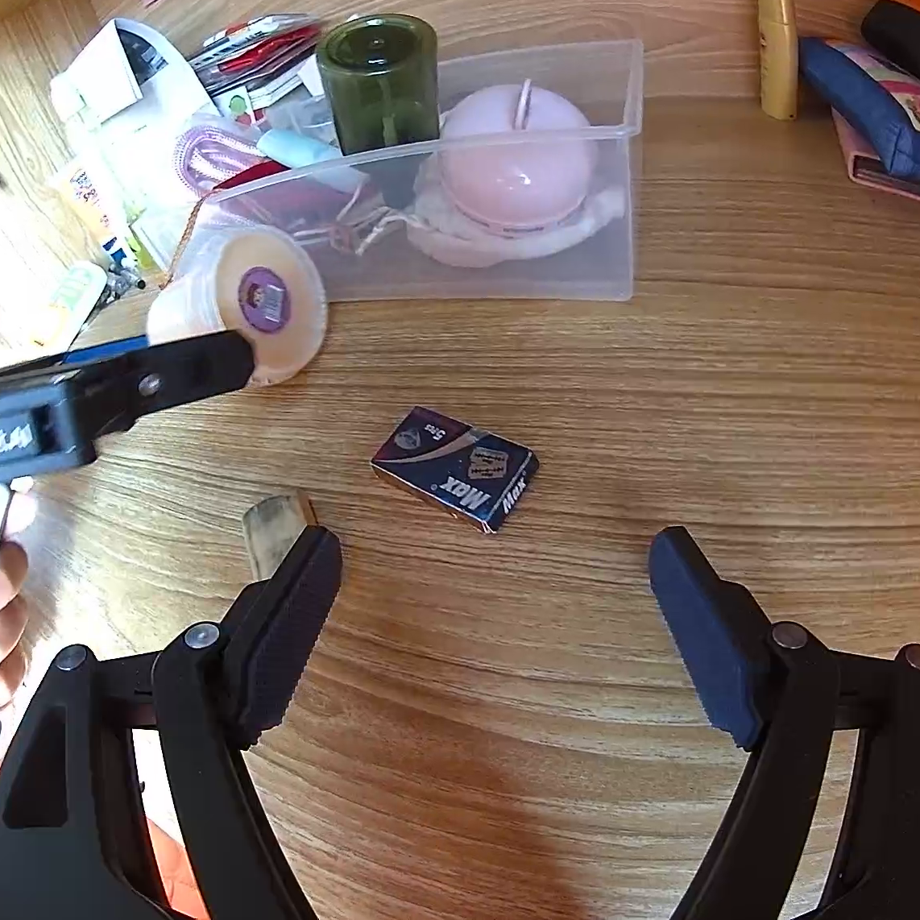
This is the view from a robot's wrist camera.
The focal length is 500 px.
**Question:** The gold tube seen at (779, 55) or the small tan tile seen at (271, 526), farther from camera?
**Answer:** The gold tube is farther.

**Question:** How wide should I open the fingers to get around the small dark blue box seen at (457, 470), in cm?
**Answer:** 2.8 centimeters or so.

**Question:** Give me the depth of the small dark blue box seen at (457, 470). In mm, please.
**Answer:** The depth is 147 millimeters.

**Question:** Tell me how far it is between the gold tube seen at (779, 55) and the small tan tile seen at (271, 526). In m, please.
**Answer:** It's about 0.396 meters.

